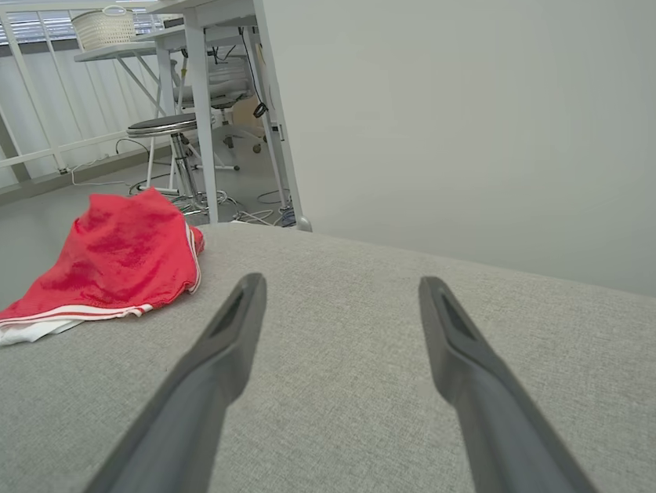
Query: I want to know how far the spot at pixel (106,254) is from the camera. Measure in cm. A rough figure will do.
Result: 40 cm
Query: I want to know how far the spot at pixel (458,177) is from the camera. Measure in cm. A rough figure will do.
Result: 61 cm
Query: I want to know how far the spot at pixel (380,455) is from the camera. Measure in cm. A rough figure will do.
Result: 21 cm
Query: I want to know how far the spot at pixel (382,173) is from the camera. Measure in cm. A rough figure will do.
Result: 70 cm
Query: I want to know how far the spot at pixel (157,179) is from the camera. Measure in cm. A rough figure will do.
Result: 246 cm
